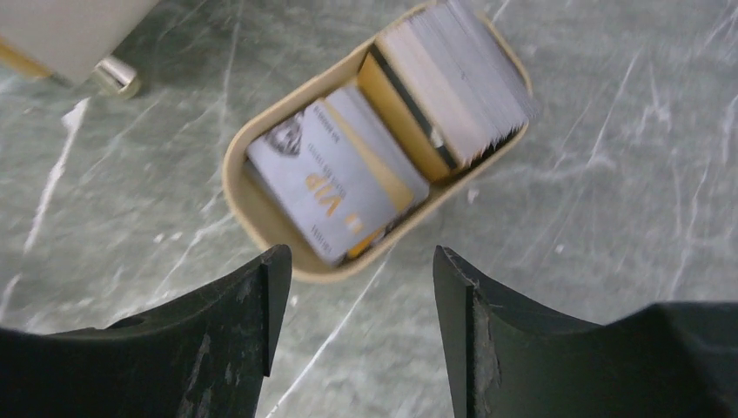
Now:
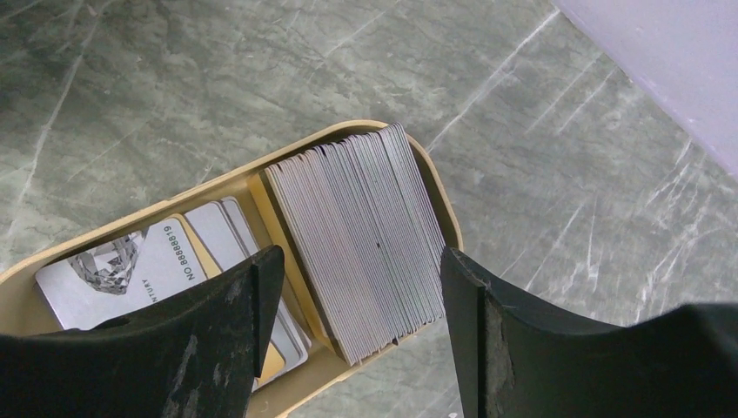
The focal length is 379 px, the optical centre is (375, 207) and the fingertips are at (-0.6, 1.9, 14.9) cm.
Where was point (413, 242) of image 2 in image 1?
[488, 70]
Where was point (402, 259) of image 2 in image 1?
[482, 82]
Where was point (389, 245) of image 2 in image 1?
[470, 74]
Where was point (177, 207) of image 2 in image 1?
[319, 93]
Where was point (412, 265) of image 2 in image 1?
[491, 85]
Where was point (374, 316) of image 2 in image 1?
[472, 126]
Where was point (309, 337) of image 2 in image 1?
[425, 177]
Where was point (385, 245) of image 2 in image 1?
[468, 74]
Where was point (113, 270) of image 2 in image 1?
[289, 140]
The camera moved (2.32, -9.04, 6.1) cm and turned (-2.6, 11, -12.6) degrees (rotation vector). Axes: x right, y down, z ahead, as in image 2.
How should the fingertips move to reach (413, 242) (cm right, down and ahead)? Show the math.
In image 1: (488, 70)
Lens distortion: small
With the camera's turn undone = (488, 70) rotated by (2.6, -11, 12.6) degrees = (442, 76)
Shift in y = 76 - 242 = -166 px
Pixels from centre = 76 - 207 = -131 px
Depth = (focal length * move down - pixels from centre * move ahead) / shift = (379 * (-9.04) - (-131) * 6.1) / (-166) = (-3426.16 - (-799.1)) / (-166) = -2627.06 / (-166) = 15.8 cm
Right of the camera = (x - centre x) * depth / focal length = (413 - 375) * 15.8 / 379 = 1.6 cm
Down from the camera = (y - centre y) * depth / focal length = (242 - 207) * 15.8 / 379 = 1.5 cm
From the fingertips = (right, down, depth) - fingertips = (1.6, 1.5, 15.8) - (-0.6, 1.9, 14.9) = (2.2, -0.4, 0.9) cm
Between the fingers? maybe
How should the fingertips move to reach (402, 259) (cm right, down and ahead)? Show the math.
In image 1: (482, 82)
Lens distortion: small
With the camera's turn undone = (482, 82) rotated by (2.6, -11, 12.6) degrees = (434, 86)
Shift in y = 86 - 259 = -173 px
Pixels from centre = 86 - 207 = -121 px
Depth = (focal length * move down - pixels from centre * move ahead) / shift = (379 * (-9.04) - (-121) * 6.1) / (-173) = (-3426.16 - (-738.1)) / (-173) = -2688.06 / (-173) = 15.5 cm
Right of the camera = (x - centre x) * depth / focal length = (402 - 375) * 15.5 / 379 = 1.1 cm
Down from the camera = (y - centre y) * depth / focal length = (259 - 207) * 15.5 / 379 = 2.1 cm
From the fingertips = (right, down, depth) - fingertips = (1.1, 2.1, 15.5) - (-0.6, 1.9, 14.9) = (1.7, 0.2, 0.6) cm
Between the fingers? yes
